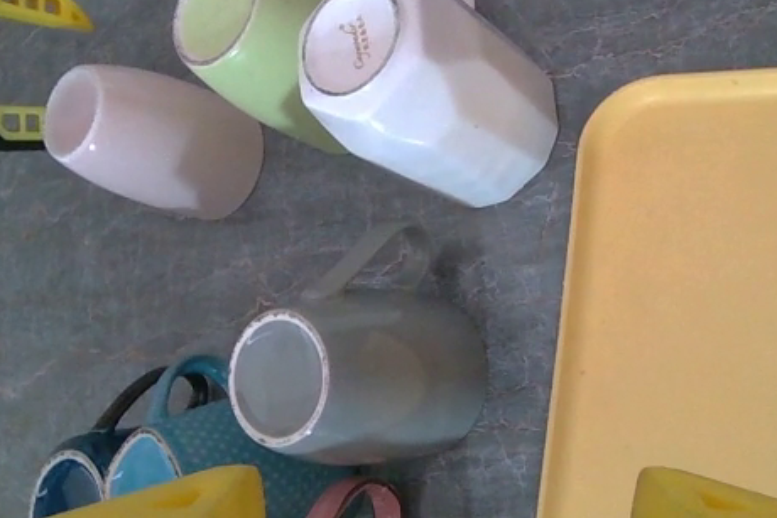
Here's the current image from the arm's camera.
Which side of the image would the light blue mug at 191,441 move toward on its way to the yellow tray at 754,343, the left or the right? -> right
To reach the light blue mug at 191,441, which vertical direction in the picture must the yellow tray at 754,343 travel? -> down
